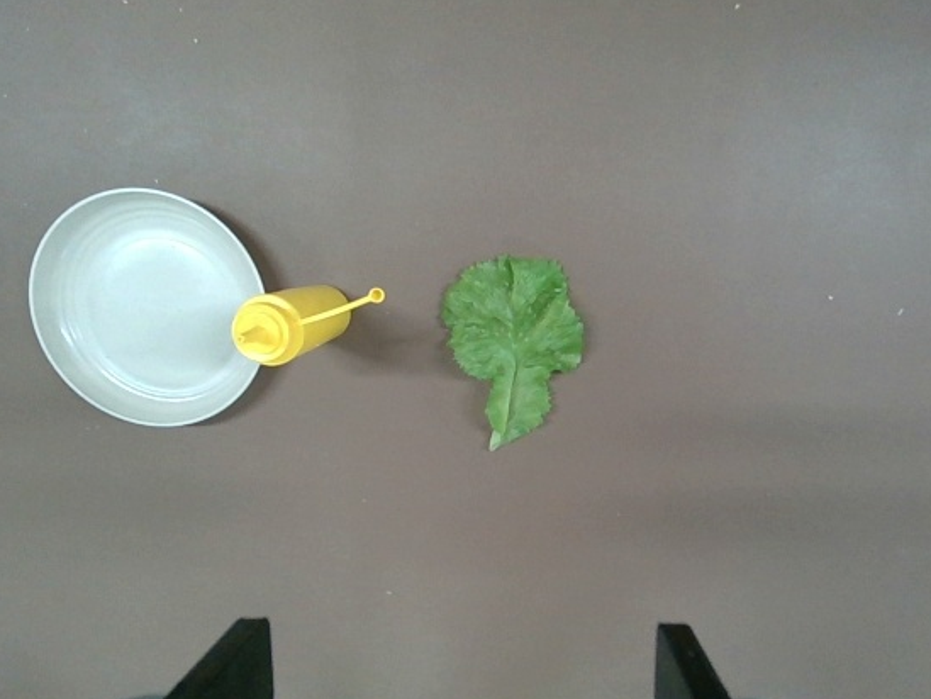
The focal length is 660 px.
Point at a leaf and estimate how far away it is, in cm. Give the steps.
Position in the image: (514, 324)
Edges: (487, 261), (547, 411)
Apparent size = sqrt((547 - 487)^2 + (411 - 261)^2) = 162 px
Actual size ≈ 13.9 cm
Distance = focal length * actual size / apparent size = 660 * 13.9 / 162 = 56.6 cm
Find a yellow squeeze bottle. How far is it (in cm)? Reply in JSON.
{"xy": [280, 324], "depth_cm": 42.2}
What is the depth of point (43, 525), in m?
0.615
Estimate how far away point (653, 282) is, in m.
0.566
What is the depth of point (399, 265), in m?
0.562
